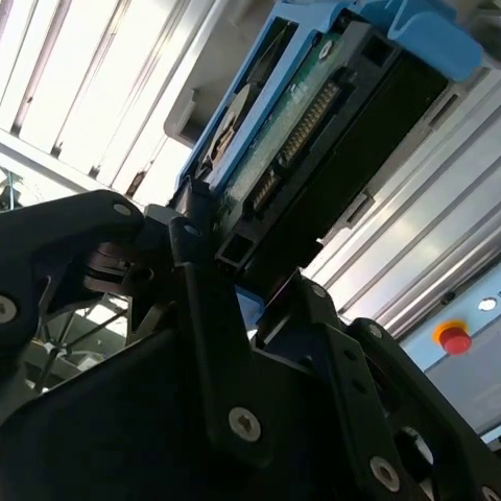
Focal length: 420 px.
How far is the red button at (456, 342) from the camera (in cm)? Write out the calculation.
Physical size ≈ 3.1 cm
Opposite edges: (444, 330), (466, 352)
Size in pixels = √((466 − 444)² + (352 − 330)²) = 31 px
Depth = focal length × physical size ÷ size in pixels = 420 × 3.1 ÷ 31 = 42.0 cm
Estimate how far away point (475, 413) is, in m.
0.535
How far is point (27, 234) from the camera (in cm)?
8.5
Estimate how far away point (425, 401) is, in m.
0.099
